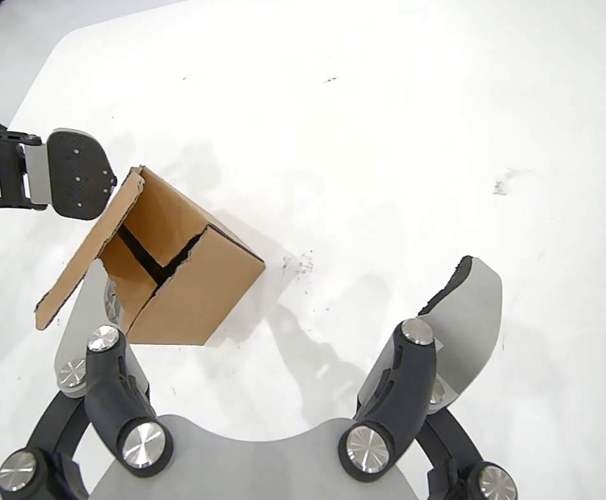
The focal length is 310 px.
What's the depth of the carton located at (197, 287) in this frame? Give it in metres. Answer in a sentence. Along the camera's viewing axis, the carton located at (197, 287) is 0.185 metres out.
Is the spot at pixel (464, 3) in excess of 0.42 metres from the lens? no
What's the depth of the spot at pixel (294, 291) in this frame? Give it in metres. Answer in a sentence. The spot at pixel (294, 291) appears at a camera distance of 0.216 metres.
Where along the depth axis is the spot at pixel (61, 7), counting from the camera? Give it in metres. Answer in a sentence. Measured from the camera, the spot at pixel (61, 7) is 1.991 metres away.
